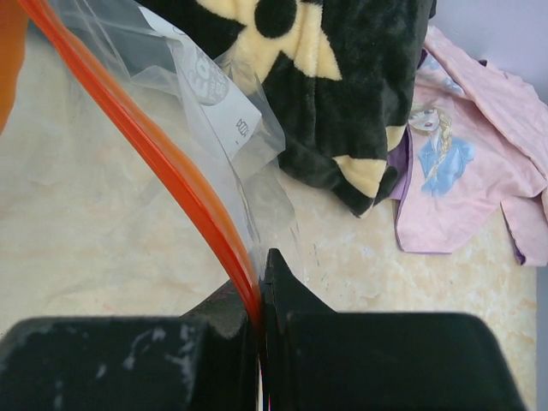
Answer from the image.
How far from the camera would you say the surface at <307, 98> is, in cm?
About 27.7 cm.
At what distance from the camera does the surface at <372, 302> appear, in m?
About 0.387 m.
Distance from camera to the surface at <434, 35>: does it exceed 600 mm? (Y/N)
N.
